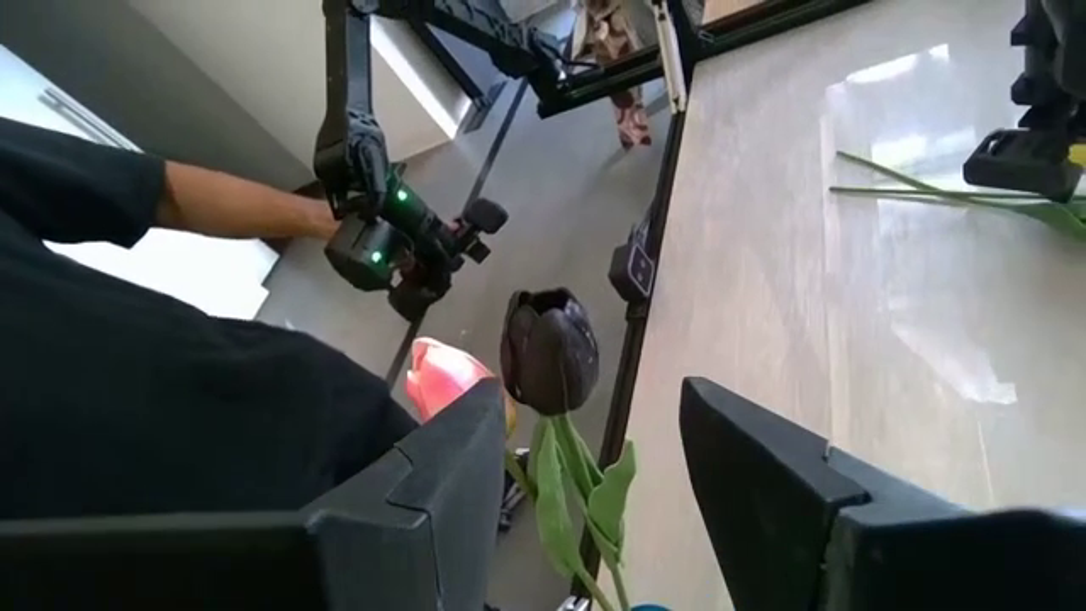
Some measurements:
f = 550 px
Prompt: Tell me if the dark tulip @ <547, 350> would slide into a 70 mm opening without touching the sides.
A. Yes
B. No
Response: A.

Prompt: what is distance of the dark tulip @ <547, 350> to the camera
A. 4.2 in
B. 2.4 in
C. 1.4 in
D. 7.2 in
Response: D.

